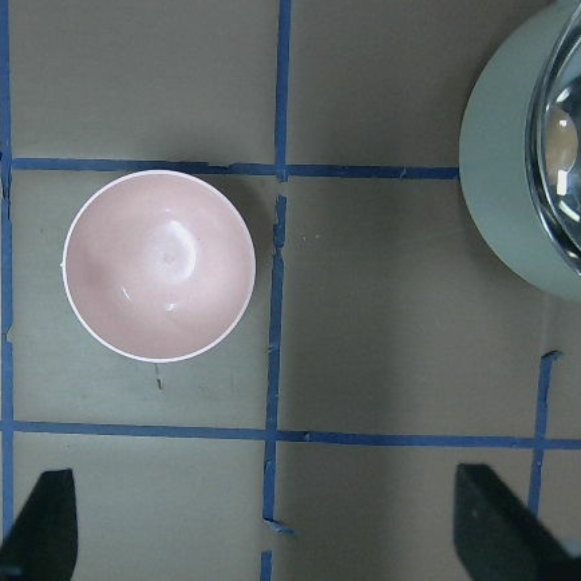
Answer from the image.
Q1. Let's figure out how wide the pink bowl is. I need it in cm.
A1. 14.8 cm

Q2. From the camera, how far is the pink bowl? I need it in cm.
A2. 53.6 cm

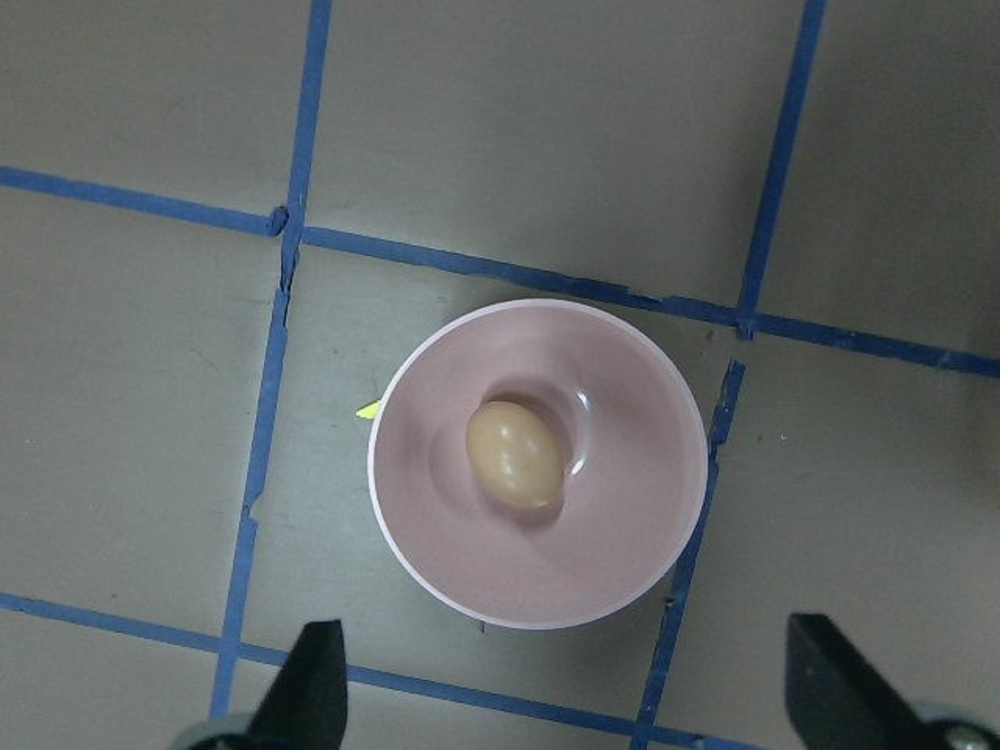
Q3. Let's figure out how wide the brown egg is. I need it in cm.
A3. 4.5 cm

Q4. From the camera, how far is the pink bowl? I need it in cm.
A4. 36.1 cm

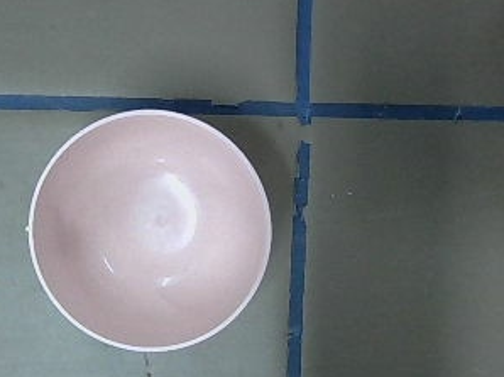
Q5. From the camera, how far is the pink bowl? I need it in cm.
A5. 53.8 cm

